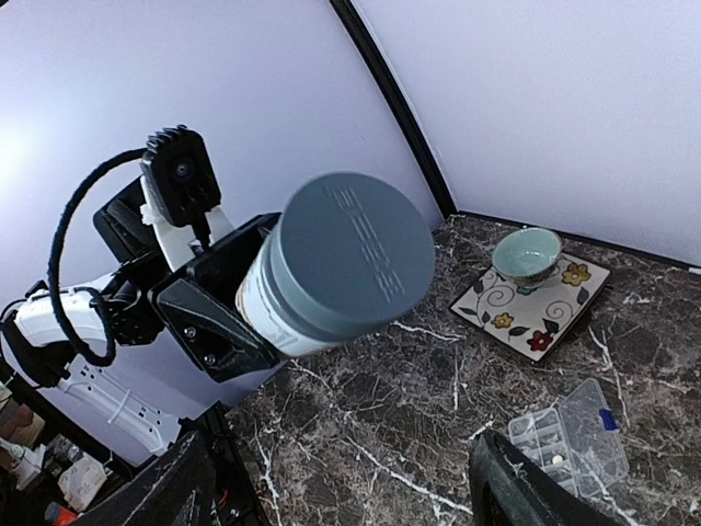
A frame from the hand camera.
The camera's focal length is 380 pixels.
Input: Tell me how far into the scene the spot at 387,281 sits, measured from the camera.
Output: I'd say 10.7 cm.
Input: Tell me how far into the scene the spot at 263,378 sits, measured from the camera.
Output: I'd say 79.7 cm.
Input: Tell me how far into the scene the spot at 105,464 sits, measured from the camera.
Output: I'd say 64.9 cm.
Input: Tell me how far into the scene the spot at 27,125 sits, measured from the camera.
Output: I'd say 47.1 cm.
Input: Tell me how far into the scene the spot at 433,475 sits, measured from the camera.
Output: I'd say 42.2 cm.
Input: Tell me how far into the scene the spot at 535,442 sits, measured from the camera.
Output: I'd say 38.1 cm.
